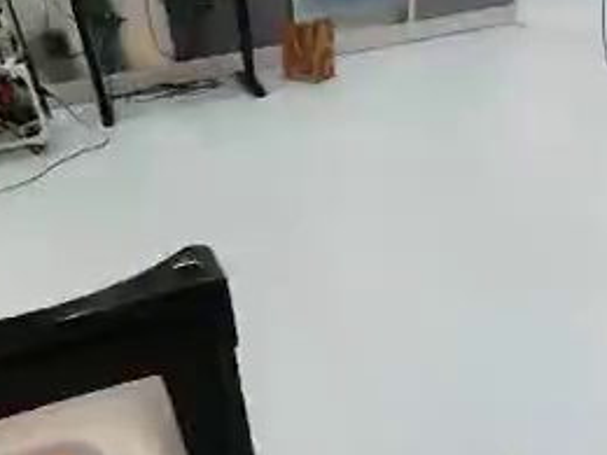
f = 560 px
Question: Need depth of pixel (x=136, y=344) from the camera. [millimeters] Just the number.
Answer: 216

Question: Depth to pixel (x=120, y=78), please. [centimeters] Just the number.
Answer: 379.4

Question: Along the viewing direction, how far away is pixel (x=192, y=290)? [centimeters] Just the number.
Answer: 22.2

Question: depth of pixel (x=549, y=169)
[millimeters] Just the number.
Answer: 2350

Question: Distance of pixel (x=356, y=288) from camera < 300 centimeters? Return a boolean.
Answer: true

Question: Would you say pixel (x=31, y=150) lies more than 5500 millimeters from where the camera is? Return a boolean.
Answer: false

